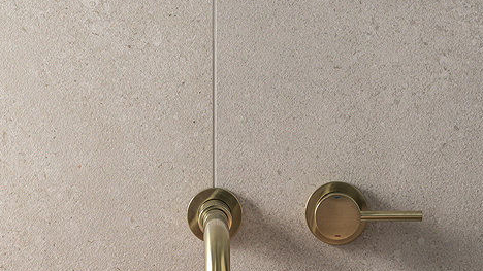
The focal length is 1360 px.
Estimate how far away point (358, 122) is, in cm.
153.2
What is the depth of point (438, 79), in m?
1.53
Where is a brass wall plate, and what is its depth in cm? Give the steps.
Position in the image: (335, 213)
Edge pixels: (332, 244), (339, 182)
Apparent size = √((339 − 332)² + (244 − 182)²) = 62 px
True size ≈ 6.9 cm
Depth = focal length × true size / apparent size = 1360 × 6.9 / 62 = 151.4 cm
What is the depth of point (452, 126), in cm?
153.1
